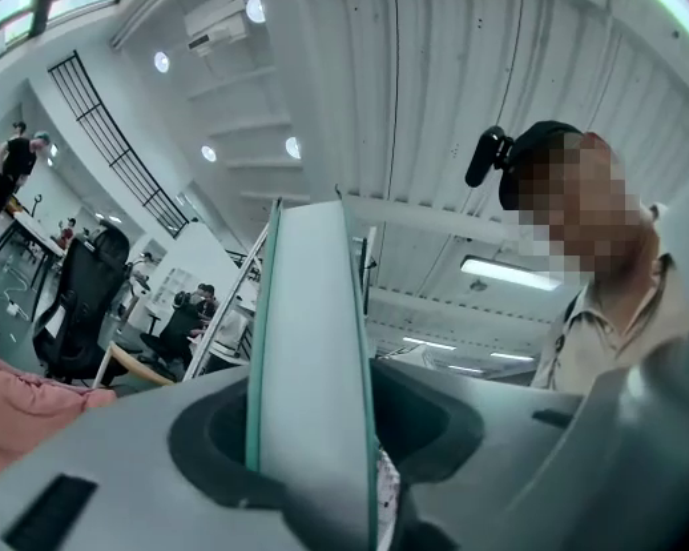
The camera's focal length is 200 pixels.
- Does the surface at column 448, row 147 lie farther from the camera than the surface at column 452, row 200? (Y/N)
- N
- Relative to the camera, is the surface at column 500, row 176 farther off than the surface at column 158, row 198? (Y/N)
- N
- Does the surface at column 447, row 306 appear closer to the camera than the surface at column 236, row 113 in this picture? (Y/N)
- Y
- Camera-to-surface at column 174, row 260 range?
- 487 cm
- Using depth, how far is the surface at column 447, row 306 from the surface at column 174, row 260?
- 724 cm
- what's the real distance the surface at column 158, row 198 to the surface at column 452, row 200
- 753 cm
